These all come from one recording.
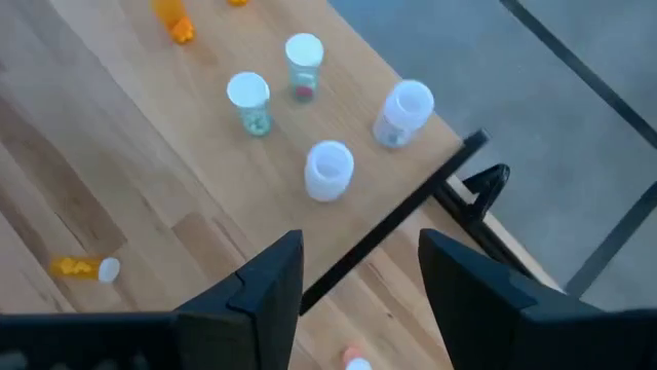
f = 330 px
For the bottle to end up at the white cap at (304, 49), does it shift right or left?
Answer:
right
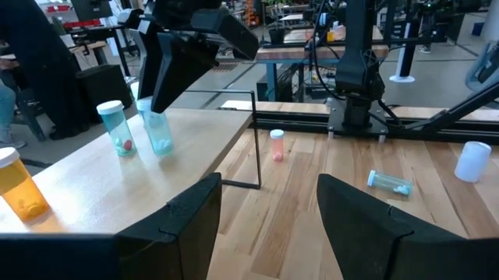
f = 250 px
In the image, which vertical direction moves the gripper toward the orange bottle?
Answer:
down
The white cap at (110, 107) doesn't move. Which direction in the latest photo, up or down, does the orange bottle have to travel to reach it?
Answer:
up
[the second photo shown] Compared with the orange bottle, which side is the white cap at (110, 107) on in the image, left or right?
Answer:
right
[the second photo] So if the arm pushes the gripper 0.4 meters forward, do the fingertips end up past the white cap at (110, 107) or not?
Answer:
yes
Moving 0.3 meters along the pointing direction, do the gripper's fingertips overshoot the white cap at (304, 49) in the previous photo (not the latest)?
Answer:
yes
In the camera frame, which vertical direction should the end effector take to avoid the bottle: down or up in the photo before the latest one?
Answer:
down
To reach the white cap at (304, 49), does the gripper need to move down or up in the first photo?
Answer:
up
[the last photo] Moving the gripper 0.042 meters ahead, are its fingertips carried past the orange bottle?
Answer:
no
